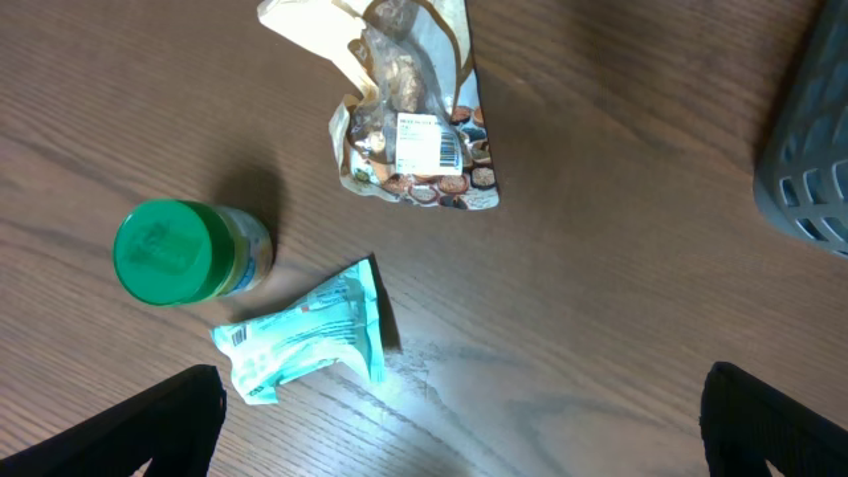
Suppose the image is mirrored across its vertical midline. Is the green-lidded jar then right or left of centre?

right

Suppose the green-lidded jar is to be moved into the green packet at pixel (322, 331)'s column of the photo. Is the needed shift toward the right?

yes

If rows were numbered upward starting from the bottom edge, which of the green-lidded jar or the green packet at pixel (322, 331) would be in a lower-numbered row?

the green packet

